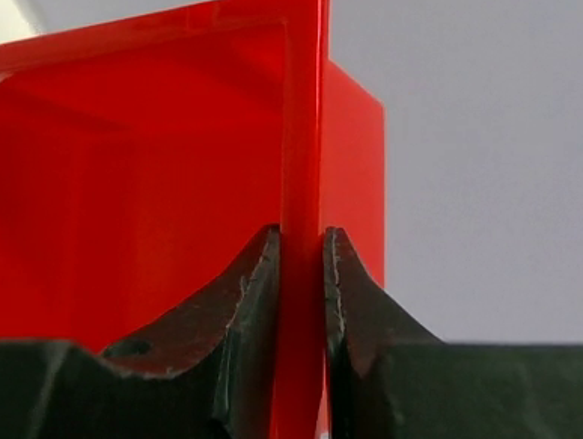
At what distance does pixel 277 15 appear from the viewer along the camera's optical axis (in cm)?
14.6

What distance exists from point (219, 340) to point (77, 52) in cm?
13.4

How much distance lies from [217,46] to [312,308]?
0.258 feet

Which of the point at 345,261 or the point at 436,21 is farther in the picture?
the point at 436,21

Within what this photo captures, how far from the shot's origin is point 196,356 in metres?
0.070

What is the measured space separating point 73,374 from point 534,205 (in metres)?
0.685

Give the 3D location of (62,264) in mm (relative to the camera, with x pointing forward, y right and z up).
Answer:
(252, -94, -18)

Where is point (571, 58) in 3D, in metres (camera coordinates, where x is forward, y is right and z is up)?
(0.572, 0.284, 0.163)

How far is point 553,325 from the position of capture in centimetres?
73.4

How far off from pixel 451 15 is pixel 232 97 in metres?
0.439

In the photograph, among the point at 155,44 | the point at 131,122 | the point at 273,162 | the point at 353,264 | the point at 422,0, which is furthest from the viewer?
the point at 422,0

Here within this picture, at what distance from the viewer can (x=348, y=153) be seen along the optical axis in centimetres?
17.6

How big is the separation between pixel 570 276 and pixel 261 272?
2.239 feet

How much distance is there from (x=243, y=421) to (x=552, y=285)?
0.701 m

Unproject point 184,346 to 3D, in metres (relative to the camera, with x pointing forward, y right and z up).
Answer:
(0.078, -0.013, -0.016)

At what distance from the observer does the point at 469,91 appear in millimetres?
604

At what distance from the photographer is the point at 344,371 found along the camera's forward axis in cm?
4.2

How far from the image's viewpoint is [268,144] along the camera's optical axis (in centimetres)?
21.8

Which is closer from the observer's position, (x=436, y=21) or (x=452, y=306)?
(x=436, y=21)

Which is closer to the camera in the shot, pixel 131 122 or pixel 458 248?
pixel 131 122

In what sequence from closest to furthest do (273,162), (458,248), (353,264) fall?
(353,264)
(273,162)
(458,248)

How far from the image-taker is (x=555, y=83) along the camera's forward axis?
1.931ft

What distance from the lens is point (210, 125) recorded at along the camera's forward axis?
0.754ft
